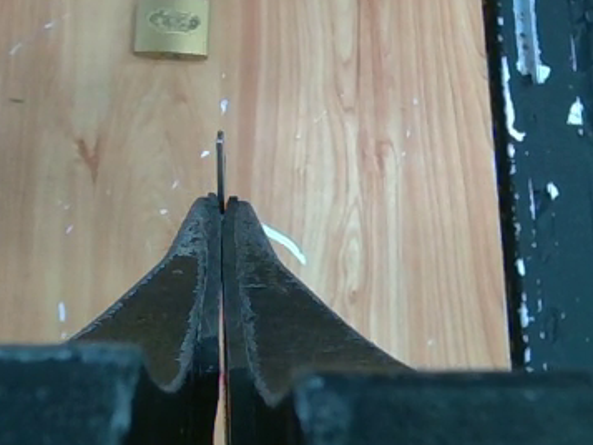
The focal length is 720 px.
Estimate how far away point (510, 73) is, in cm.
37.5
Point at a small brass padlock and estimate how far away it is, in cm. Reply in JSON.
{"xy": [171, 15], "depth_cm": 36.3}
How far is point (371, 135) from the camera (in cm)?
36.2
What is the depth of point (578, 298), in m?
0.347
